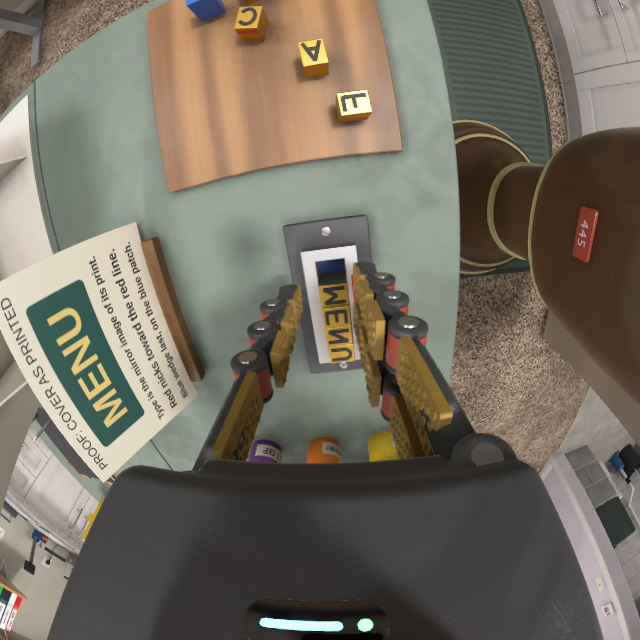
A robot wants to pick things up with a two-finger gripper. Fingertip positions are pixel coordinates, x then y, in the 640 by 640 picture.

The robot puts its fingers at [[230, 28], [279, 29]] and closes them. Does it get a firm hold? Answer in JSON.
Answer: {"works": true}

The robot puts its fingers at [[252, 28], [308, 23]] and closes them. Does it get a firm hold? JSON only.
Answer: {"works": false, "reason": "finger_hits_object"}

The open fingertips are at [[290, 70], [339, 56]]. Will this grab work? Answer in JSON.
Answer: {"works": true}

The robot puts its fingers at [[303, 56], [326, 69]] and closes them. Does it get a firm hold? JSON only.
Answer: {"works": false, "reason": "too_narrow"}

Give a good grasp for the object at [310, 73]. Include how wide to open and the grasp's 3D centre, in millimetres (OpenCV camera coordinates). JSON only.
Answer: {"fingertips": [[288, 67], [341, 58]], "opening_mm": 40, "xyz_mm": [-4, -193, 162]}

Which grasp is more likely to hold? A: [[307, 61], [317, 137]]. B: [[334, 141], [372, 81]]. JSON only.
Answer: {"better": "B", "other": "misses"}

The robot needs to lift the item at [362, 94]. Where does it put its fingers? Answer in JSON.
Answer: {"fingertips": [[322, 113], [382, 106]]}

